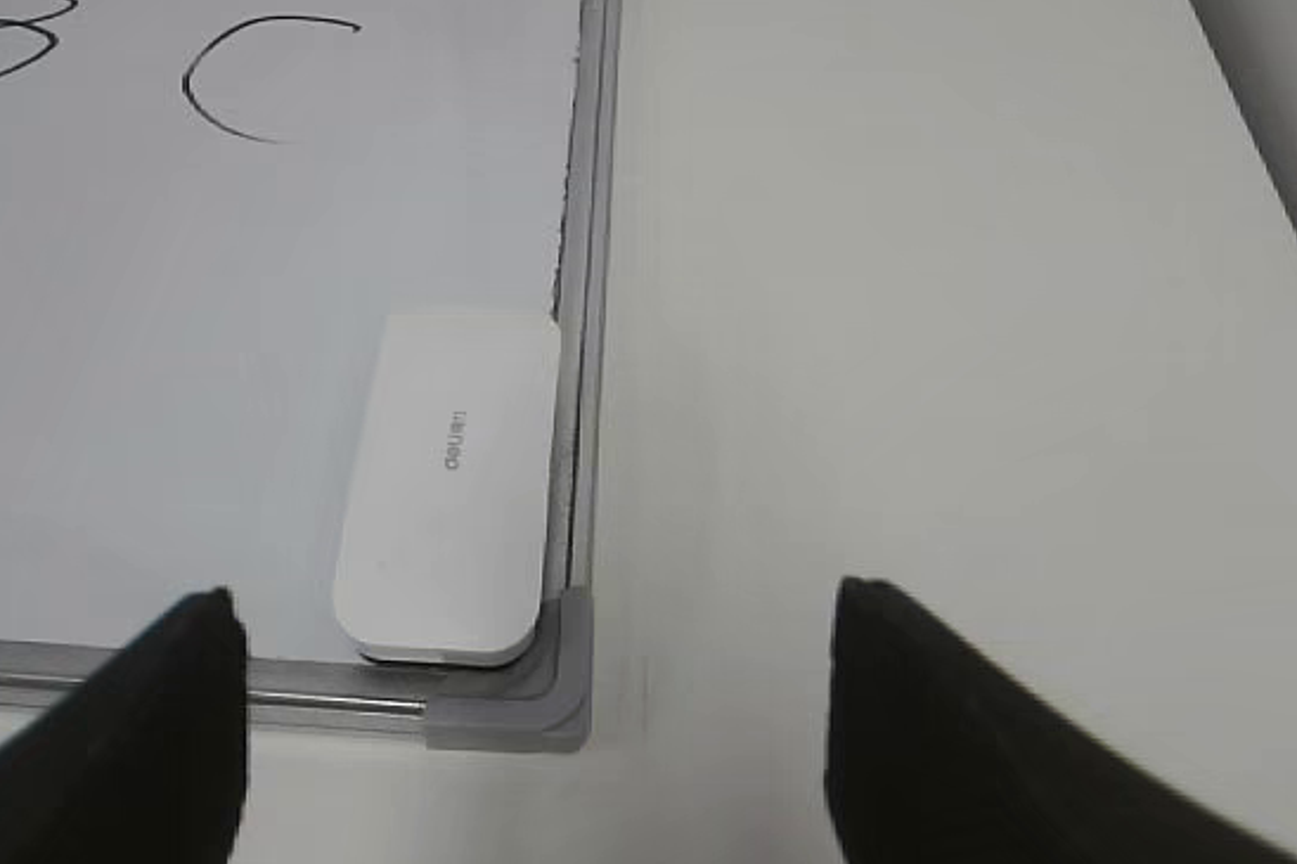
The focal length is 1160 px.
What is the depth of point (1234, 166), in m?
0.50
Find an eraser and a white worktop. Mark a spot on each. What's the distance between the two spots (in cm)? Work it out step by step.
Eraser: pixel (450, 484), depth ≈ 37.8 cm
White worktop: pixel (921, 254), depth ≈ 46.8 cm
Gap across the image ≈ 20.2 cm
Depth gap = 46.8 − 37.8 = 9.0 cm
Straight-line distance = √(gap across the image² + depth gap²) = √(20.2² + 9.0²) = 22.1 cm
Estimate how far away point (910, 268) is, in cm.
46.3
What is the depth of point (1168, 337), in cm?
44.0
